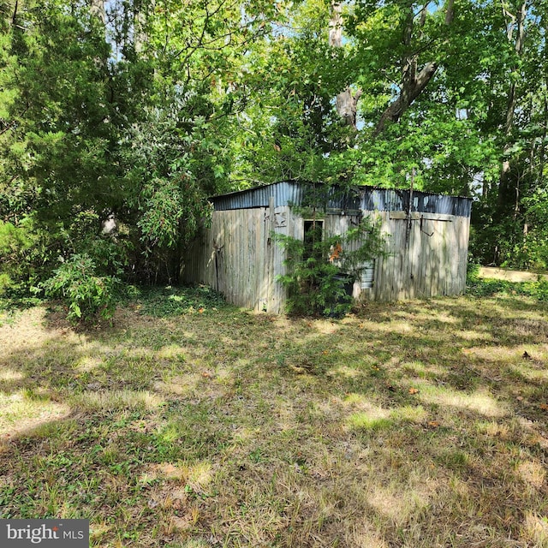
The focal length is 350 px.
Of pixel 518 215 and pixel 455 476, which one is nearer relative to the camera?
pixel 455 476

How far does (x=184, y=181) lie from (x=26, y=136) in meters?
2.57

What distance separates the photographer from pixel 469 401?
3.33m

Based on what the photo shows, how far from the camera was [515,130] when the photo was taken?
12.3 metres

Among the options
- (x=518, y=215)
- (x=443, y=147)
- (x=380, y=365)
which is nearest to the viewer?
(x=380, y=365)

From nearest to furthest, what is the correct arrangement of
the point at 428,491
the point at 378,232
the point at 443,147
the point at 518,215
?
the point at 428,491 < the point at 378,232 < the point at 443,147 < the point at 518,215

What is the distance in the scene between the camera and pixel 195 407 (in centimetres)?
317

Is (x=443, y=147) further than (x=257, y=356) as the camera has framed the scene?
Yes

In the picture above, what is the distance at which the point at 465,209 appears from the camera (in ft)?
29.9

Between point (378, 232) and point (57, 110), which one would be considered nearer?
point (57, 110)

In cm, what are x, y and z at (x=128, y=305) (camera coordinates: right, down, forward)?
(-278, 60, 666)

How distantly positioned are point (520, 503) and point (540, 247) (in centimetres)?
1128

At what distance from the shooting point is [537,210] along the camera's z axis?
1141 cm

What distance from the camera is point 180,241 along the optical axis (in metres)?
8.58

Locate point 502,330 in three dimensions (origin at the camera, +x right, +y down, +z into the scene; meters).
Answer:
(3.75, 0.92, 5.71)

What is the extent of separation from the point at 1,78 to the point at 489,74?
14459 millimetres

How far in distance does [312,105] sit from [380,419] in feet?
44.1

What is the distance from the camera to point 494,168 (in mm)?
9508

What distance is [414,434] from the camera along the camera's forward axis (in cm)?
277

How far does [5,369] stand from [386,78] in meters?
13.2

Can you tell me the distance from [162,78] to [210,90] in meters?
1.32

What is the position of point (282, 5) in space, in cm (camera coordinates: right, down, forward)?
(24, -785, 1016)

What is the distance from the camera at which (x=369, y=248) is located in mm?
6758
